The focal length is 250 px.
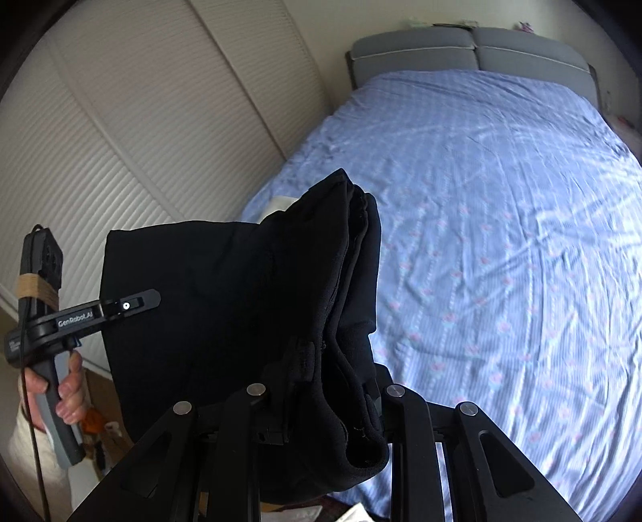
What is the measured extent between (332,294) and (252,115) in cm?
170.6

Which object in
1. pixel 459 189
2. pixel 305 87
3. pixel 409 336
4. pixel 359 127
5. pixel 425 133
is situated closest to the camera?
pixel 409 336

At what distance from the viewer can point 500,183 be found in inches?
18.71

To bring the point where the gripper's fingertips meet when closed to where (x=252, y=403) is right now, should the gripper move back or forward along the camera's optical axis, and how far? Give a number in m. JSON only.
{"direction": "back", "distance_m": 0.060}

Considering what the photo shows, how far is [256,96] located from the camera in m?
1.319

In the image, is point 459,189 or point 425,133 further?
point 425,133

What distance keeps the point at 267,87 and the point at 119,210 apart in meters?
1.298

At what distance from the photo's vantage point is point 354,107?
1.123 m

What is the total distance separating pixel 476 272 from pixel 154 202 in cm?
131.4

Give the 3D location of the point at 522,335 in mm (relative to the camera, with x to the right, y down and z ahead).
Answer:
(332, 100, 306)

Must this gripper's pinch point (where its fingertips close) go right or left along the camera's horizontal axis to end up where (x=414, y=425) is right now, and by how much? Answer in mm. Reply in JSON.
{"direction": "right", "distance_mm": 24}

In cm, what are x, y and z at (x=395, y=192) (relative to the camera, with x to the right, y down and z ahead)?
(18.4, -21.5, 59.3)

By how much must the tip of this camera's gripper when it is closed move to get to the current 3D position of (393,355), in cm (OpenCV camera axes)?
(11.6, 9.9, 26.5)

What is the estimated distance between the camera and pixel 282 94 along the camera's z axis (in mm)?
1487

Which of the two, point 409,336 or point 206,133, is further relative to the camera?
point 206,133

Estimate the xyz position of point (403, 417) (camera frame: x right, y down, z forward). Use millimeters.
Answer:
(23, 41, 61)

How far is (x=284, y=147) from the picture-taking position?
5.480 feet

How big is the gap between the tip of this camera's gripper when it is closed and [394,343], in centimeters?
31.0

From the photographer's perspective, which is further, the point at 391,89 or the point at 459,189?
the point at 391,89

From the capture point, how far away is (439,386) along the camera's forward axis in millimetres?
333

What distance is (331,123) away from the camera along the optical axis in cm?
108.3

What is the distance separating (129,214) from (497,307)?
1.373m

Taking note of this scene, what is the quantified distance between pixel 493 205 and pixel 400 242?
0.248 metres

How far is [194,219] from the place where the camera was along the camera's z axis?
1.228m

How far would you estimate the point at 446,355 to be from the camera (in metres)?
0.354

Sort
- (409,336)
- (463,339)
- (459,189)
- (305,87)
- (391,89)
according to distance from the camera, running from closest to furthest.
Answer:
(463,339) → (409,336) → (459,189) → (391,89) → (305,87)

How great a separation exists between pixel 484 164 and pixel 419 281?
42.7cm
